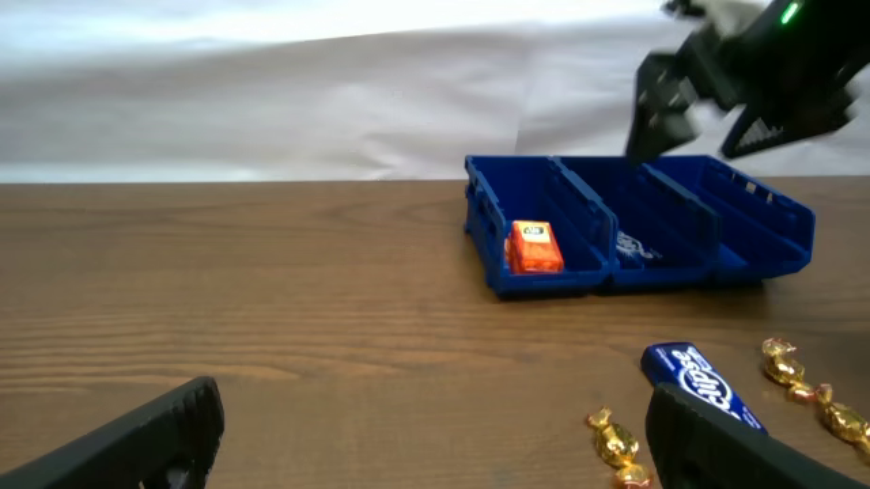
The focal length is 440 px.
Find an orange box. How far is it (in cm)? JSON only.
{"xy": [533, 253], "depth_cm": 38.9}
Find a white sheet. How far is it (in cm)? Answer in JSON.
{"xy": [165, 90], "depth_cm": 52.2}
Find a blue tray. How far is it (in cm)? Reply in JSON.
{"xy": [674, 223], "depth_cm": 42.8}
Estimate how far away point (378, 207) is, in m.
0.556
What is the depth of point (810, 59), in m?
0.259
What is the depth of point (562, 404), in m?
0.310
